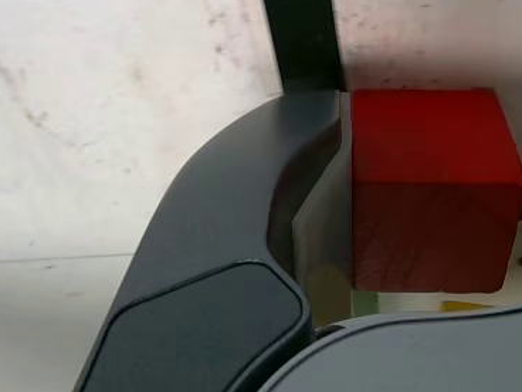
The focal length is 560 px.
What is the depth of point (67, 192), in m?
0.184
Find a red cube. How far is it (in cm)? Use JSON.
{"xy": [440, 181], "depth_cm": 12.1}
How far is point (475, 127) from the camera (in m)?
0.137
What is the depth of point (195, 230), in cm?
8.2
